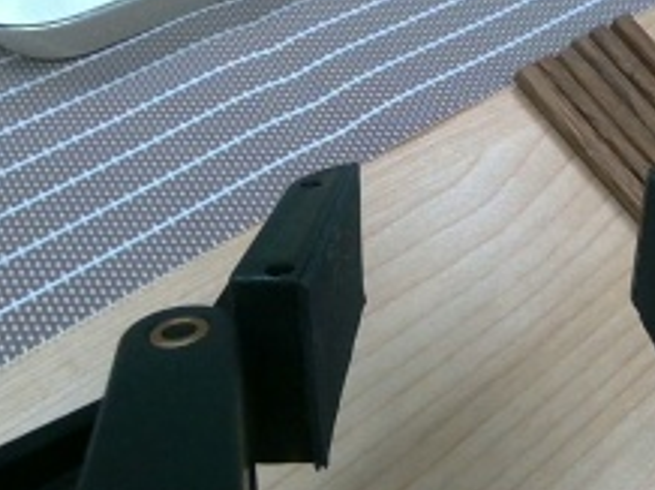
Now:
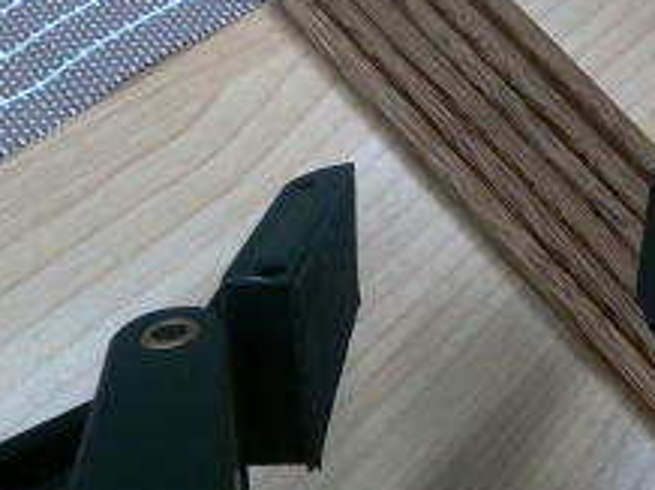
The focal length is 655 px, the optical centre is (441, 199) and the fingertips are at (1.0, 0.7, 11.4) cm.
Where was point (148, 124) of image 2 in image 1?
[429, 174]
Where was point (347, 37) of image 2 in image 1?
[587, 122]
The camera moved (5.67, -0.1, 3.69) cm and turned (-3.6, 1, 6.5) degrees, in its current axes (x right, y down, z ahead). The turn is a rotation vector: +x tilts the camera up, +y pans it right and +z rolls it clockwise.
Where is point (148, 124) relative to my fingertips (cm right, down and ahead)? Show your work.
Same point in image 1: (429, 174)
Lens distortion: small
With the camera's turn undone = (429, 174) rotated by (3.6, -1, -6.5) degrees = (412, 135)
Parallax in x = 412 - 148 = 264 px
Pixels from centre = 412 - 441 = -29 px
Depth = (focal length * move right - pixels from centre * move ahead) / parallax = (655 * 5.67 - (-29) * 3.69) / 264 = (3713.85 - (-107.01)) / 264 = 3820.86 / 264 = 14.5 cm
Right of the camera = (x - centre x) * depth / focal length = (148 - 441) * 14.5 / 655 = -6.5 cm
Down from the camera = (y - centre y) * depth / focal length = (124 - 199) * 14.5 / 655 = -1.7 cm
Offset = (right, down, depth) - fingertips = (-6.5, -1.7, 14.5) - (1.0, 0.7, 11.4) = (-7.5, -2.4, 3.1) cm
If I closed now, would that point be between the fingertips? no
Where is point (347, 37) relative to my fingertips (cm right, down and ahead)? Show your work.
Same point in image 1: (587, 122)
Lens distortion: small
With the camera's turn undone = (587, 122) rotated by (3.6, -1, -6.5) degrees = (564, 65)
Parallax in x = 564 - 347 = 217 px
Pixels from centre = 564 - 441 = 123 px
Depth = (focal length * move right - pixels from centre * move ahead) / parallax = (655 * 5.67 - 123 * 3.69) / 217 = (3713.85 - 453.87) / 217 = 3259.98 / 217 = 15.0 cm
Right of the camera = (x - centre x) * depth / focal length = (347 - 441) * 15.0 / 655 = -2.2 cm
Down from the camera = (y - centre y) * depth / focal length = (37 - 199) * 15.0 / 655 = -3.7 cm
Offset = (right, down, depth) - fingertips = (-2.2, -3.7, 15.0) - (1.0, 0.7, 11.4) = (-3.2, -4.4, 3.6) cm
If I closed now, would that point be between the fingertips? no
